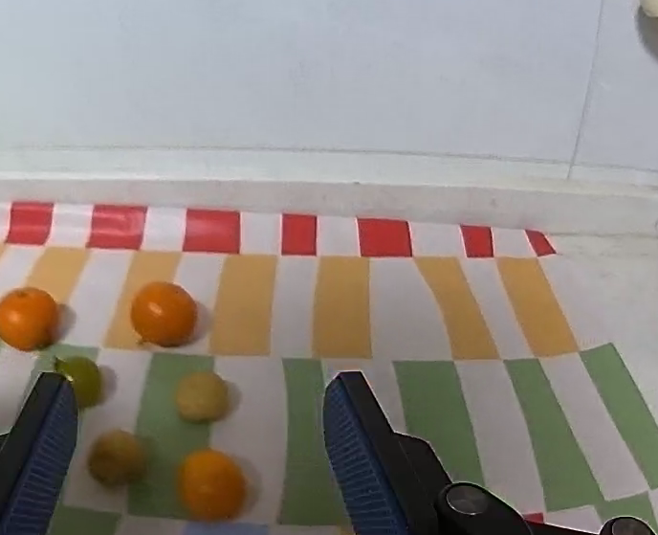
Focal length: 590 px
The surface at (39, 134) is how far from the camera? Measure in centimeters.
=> It's 41.7 cm away.
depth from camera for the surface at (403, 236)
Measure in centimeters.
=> The camera is 46.2 cm from the surface at (403, 236).
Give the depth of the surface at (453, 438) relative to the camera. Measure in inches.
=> 12.3 in.
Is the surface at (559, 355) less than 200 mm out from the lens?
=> No.
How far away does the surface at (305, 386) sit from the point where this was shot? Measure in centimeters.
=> The surface at (305, 386) sits about 33.6 cm away.
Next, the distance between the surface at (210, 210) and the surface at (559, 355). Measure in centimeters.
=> Approximately 28.1 cm.
